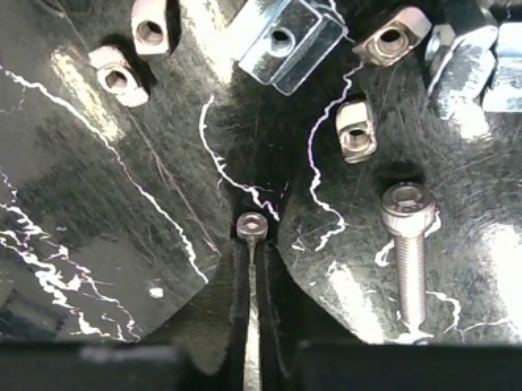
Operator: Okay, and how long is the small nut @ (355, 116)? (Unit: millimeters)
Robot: 14
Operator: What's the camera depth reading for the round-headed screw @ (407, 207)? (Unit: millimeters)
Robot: 123
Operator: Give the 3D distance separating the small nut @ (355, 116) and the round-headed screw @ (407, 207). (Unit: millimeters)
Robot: 26
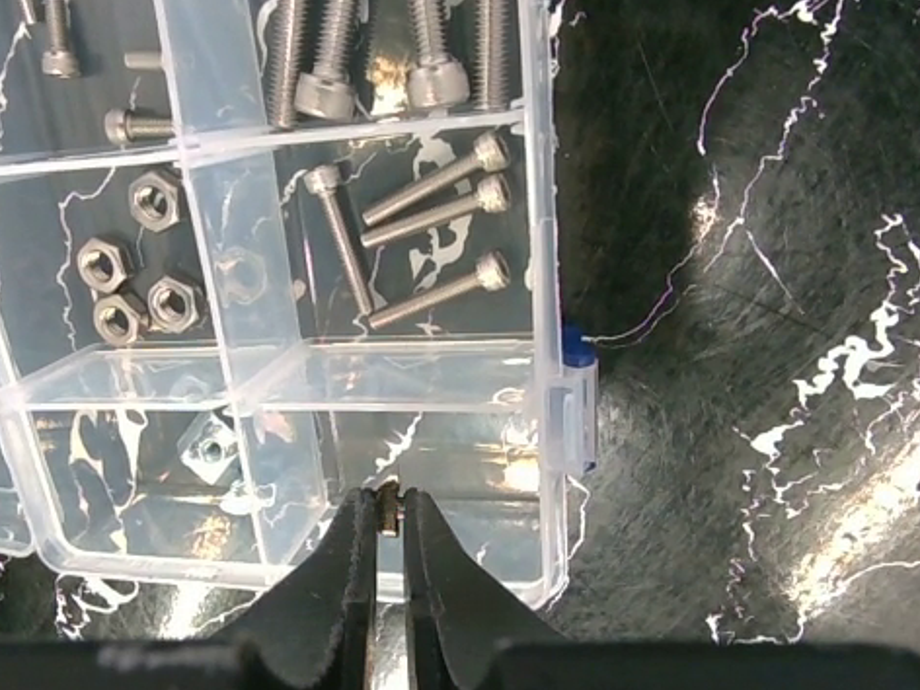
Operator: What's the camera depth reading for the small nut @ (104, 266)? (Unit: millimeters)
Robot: 201
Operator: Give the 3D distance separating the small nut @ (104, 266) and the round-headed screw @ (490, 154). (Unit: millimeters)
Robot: 106
